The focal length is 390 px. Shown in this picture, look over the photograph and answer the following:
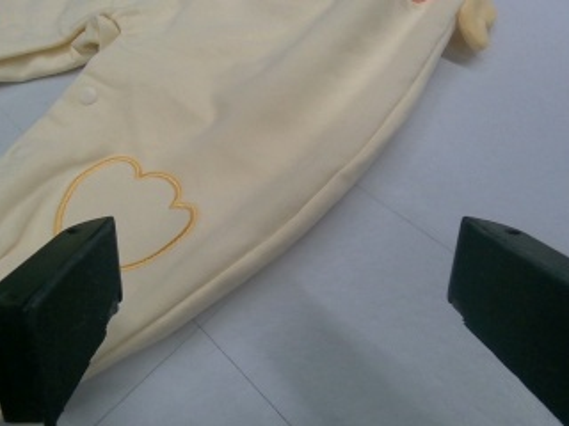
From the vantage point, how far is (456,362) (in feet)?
0.47

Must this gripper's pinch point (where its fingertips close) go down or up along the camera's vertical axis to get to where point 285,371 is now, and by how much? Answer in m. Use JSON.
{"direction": "down", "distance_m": 0.051}

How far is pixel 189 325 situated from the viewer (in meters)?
0.15

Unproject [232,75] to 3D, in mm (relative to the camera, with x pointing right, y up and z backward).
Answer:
(-27, 71, -198)

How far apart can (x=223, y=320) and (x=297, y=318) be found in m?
0.03

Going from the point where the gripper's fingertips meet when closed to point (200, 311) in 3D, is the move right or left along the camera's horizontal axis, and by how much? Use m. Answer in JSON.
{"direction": "left", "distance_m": 0.030}

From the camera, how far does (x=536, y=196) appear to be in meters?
0.18

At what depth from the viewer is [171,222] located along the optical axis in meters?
0.16

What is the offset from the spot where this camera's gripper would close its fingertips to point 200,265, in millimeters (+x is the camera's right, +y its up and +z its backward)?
(-31, -14, -37)

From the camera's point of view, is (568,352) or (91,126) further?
(91,126)

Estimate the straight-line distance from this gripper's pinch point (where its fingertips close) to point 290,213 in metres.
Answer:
0.05

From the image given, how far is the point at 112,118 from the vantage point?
0.590 ft

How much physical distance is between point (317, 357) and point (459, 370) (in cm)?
5.0

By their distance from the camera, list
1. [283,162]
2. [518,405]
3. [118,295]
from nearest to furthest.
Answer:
[118,295]
[518,405]
[283,162]

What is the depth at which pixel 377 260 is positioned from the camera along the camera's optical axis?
0.16m

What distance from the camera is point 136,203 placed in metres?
0.17

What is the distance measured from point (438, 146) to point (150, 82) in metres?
0.15

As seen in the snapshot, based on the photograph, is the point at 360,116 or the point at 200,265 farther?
the point at 360,116

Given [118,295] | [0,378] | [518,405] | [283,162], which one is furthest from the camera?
[283,162]

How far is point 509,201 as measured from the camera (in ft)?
0.59

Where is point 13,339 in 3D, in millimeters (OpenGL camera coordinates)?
(-43, -20, -58)

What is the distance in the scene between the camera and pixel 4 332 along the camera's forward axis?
5.7 cm

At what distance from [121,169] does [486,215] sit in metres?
0.16

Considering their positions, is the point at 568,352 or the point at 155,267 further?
the point at 155,267

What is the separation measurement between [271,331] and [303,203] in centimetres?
5.4

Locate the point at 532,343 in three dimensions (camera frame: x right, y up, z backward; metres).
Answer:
(0.045, -0.024, -0.075)

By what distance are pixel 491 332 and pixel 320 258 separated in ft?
0.27
